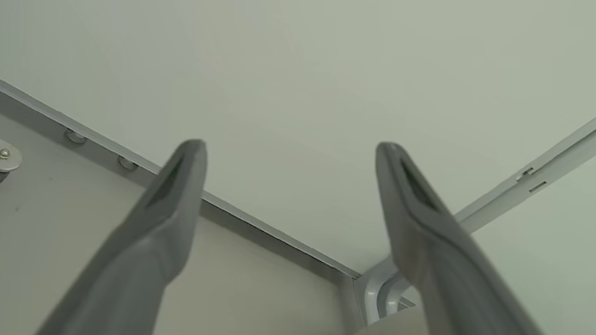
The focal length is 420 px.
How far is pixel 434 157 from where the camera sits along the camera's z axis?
770 mm

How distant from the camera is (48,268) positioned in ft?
1.890

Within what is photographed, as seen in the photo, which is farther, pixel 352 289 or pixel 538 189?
pixel 352 289

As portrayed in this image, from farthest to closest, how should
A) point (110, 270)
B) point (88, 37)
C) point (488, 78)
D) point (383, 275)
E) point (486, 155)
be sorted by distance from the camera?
1. point (383, 275)
2. point (486, 155)
3. point (488, 78)
4. point (88, 37)
5. point (110, 270)

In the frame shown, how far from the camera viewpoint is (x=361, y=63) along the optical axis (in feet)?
2.064

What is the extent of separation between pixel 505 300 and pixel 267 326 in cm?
79.3

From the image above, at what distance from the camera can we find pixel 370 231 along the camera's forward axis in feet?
2.903

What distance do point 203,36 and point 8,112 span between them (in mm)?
380

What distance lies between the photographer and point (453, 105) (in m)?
0.697

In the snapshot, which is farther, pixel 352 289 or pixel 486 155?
pixel 352 289

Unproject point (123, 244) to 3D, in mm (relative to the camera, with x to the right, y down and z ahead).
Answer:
(-32, 14, 75)

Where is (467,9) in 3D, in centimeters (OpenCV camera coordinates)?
(24.6, -22.8, 58.9)

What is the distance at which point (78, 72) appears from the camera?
1.959ft

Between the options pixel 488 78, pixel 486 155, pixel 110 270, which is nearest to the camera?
pixel 110 270

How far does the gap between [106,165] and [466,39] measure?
0.655 m

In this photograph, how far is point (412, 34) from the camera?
0.607 metres

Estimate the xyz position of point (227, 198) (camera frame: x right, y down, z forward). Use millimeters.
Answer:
(-132, 58, 790)

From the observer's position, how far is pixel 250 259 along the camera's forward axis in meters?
0.885

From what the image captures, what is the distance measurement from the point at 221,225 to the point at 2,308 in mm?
439

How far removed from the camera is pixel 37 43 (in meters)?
0.561

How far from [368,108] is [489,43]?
20.5 cm

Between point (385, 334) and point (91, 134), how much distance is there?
0.566m

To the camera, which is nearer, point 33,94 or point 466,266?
point 466,266
